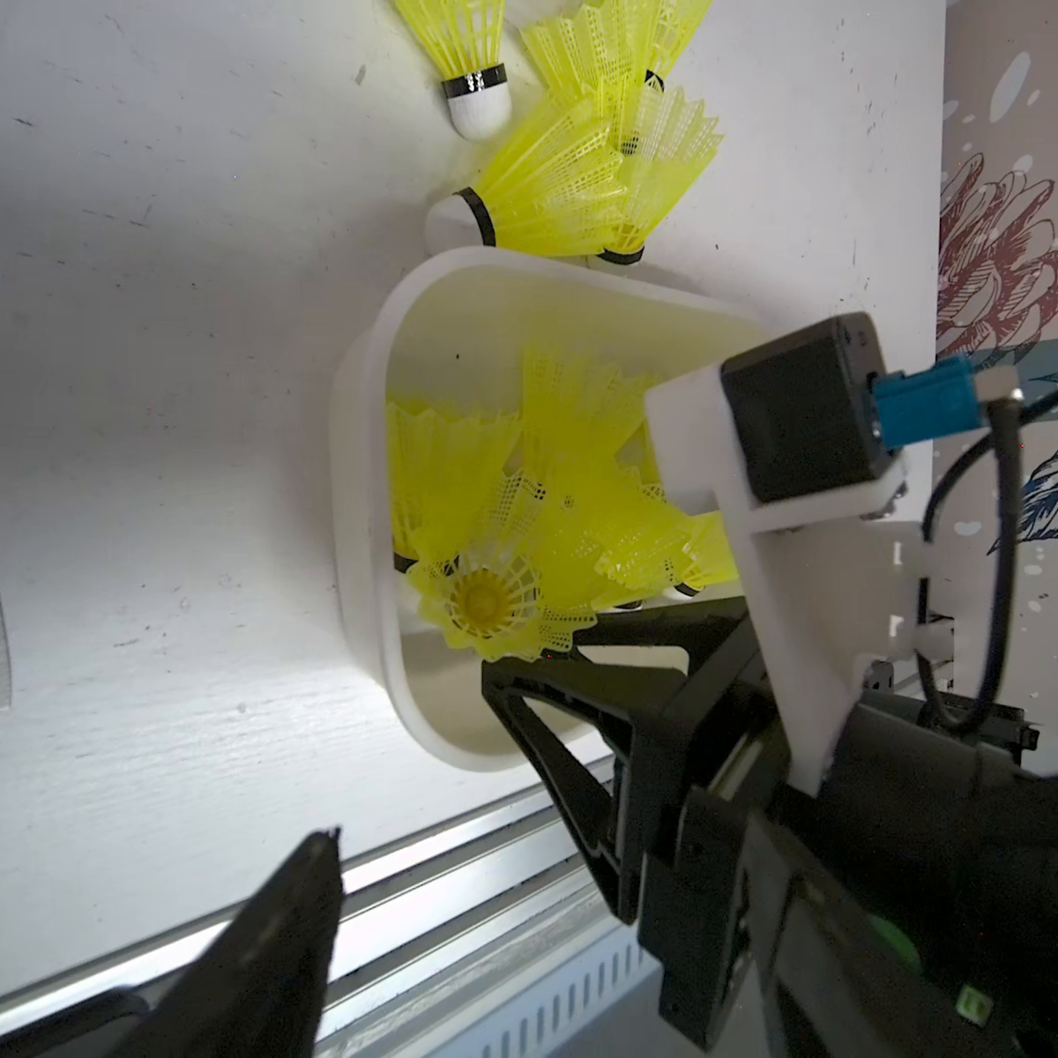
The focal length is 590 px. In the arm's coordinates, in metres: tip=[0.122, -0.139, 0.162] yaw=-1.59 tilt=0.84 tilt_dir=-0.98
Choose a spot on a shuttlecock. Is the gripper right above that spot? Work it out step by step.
Shuttlecock: at (480, 90)
Spot straight below the gripper: (260, 663)
Error right in the image ~ 0.076 m
Error up in the image ~ 0.203 m
Image right, in the arm's axes = (cos(yaw), sin(yaw)) = (cos(-1.59), sin(-1.59)) = (-0.019, -1.000)
Image up, in the arm's axes = (-sin(yaw), cos(yaw)) = (1.000, -0.019)
Move = error right * image right + error up * image up = 0.076 * (-0.019, -1.000) + 0.203 * (1.000, -0.019) = (0.202, -0.080) m
Target = tip + move = (0.122, -0.139) + (0.202, -0.080) = (0.324, -0.219) m
Length of the move = sqrt(0.202**2 + (-0.080)**2) = 0.217 m
Lined up (within 0.02 m)? 0.217 >= 0.02, so no
